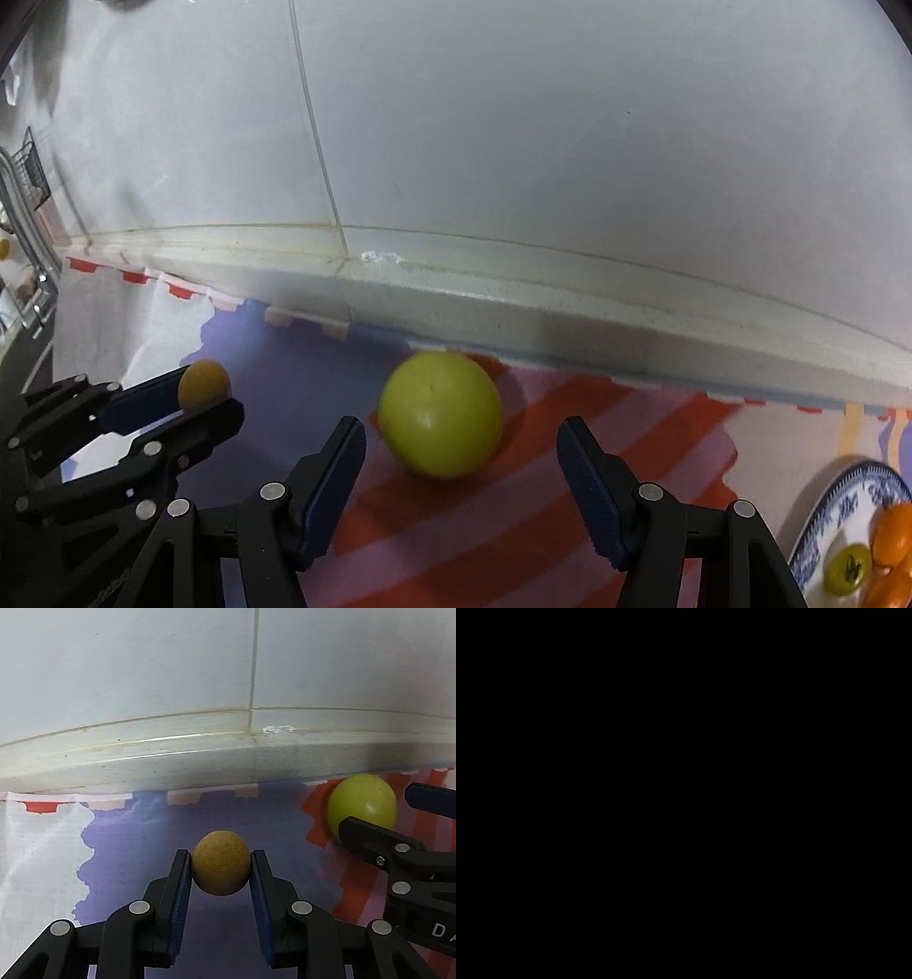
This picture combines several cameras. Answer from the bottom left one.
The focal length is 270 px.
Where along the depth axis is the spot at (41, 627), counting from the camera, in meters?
roughly 0.096 meters
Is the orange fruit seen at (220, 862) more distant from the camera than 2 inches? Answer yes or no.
yes
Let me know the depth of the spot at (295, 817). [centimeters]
roughly 17.7 centimeters
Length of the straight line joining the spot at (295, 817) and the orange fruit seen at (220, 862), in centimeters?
roughly 8.9 centimeters
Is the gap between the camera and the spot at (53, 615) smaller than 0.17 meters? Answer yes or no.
yes
